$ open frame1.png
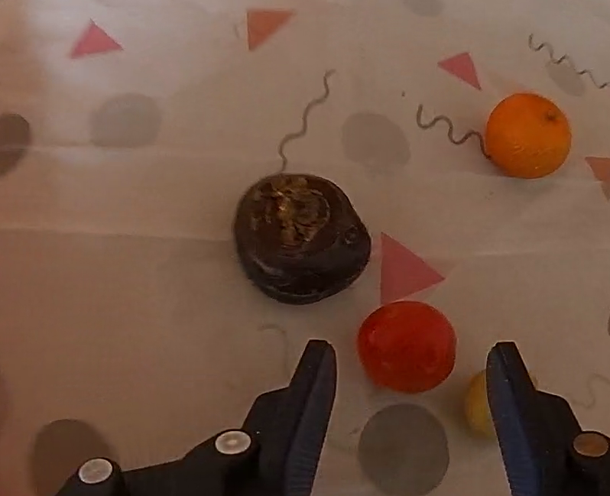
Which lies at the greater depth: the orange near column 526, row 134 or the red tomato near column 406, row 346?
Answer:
That would be the orange.
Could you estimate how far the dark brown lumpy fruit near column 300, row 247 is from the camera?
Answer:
Estimated at 14 centimeters.
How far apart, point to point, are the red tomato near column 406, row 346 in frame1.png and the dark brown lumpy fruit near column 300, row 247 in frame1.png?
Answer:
Estimated: 4 centimeters.
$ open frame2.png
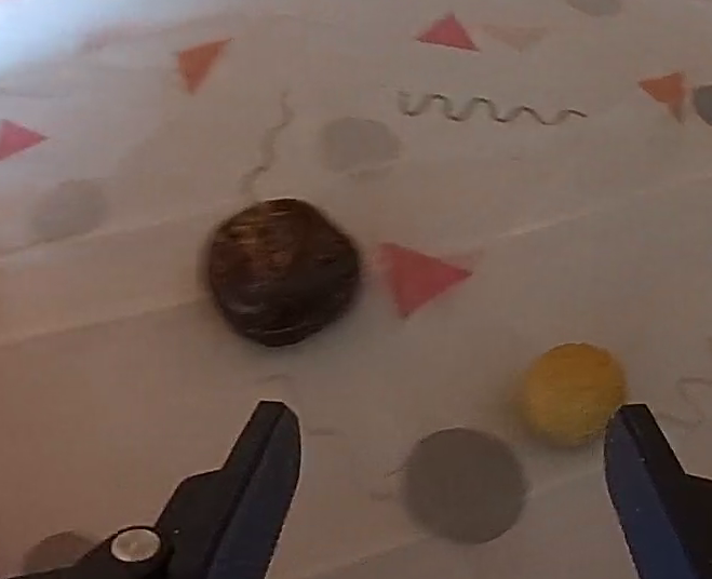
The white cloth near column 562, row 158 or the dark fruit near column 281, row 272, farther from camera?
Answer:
The white cloth lies farther out.
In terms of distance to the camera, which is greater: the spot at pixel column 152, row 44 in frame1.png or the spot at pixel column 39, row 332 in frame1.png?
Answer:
My answer is the spot at pixel column 152, row 44 in frame1.png.
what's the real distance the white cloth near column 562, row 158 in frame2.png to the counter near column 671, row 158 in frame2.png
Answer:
Somewhere around 4 centimeters.
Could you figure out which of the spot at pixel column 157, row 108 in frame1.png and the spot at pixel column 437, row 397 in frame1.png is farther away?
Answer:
I think the spot at pixel column 157, row 108 in frame1.png.
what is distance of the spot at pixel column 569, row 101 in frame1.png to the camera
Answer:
Roughly 23 centimeters.
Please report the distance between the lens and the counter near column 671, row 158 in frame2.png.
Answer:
It's roughly 21 centimeters from the lens.
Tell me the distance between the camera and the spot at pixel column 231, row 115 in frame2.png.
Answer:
The camera is 23 centimeters from the spot at pixel column 231, row 115 in frame2.png.
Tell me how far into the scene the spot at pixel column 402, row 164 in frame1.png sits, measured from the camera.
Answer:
Maybe 18 centimeters.
